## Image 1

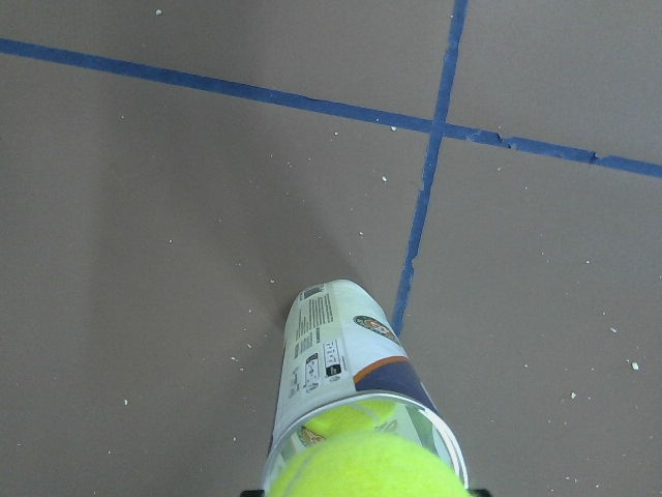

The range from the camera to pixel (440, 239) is 372 millimetres.
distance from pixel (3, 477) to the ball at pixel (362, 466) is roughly 388 millimetres
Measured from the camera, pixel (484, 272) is 379 millimetres away.
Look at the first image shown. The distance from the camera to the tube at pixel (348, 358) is 220 millimetres.
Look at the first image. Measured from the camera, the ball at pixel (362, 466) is 143 millimetres away.
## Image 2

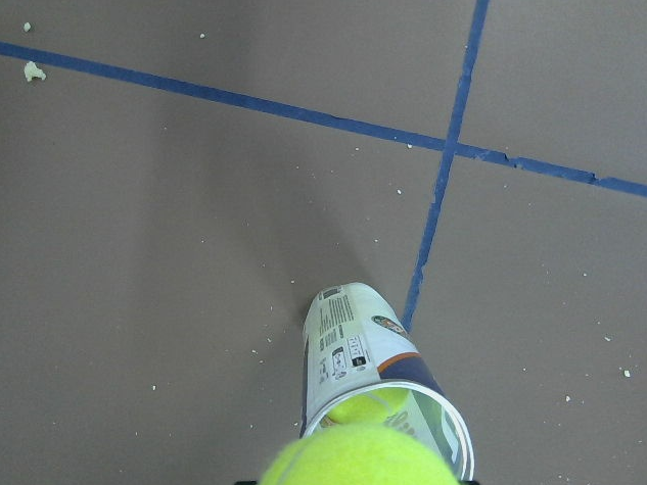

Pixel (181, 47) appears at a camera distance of 370 millimetres.
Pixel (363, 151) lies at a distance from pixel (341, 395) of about 222 millimetres.
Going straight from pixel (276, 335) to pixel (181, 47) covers 245 millimetres.
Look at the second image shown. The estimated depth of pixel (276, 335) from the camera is 407 millimetres.
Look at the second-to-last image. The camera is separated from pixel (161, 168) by 353 millimetres.
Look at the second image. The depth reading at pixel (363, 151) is 385 millimetres.
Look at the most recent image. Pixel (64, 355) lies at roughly 404 millimetres from the camera.
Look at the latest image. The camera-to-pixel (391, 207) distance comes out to 393 millimetres.
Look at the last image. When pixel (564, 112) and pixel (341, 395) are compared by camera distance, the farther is pixel (564, 112).
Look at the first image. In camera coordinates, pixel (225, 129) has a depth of 351 millimetres.
